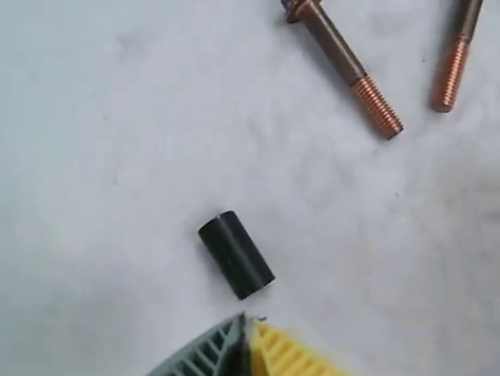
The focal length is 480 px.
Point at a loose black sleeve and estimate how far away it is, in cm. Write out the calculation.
Location: (236, 255)
Edge pixels: (213, 218), (258, 290)
Size in the image = sqrt((258 - 213)^2 + (290 - 218)^2) = 85 px
True size: about 3.5 cm
Depth = focal length * true size / size in the image = 480 * 3.5 / 85 = 19.8 cm
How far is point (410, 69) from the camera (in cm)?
20.5
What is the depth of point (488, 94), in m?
0.202
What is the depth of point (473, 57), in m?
0.203
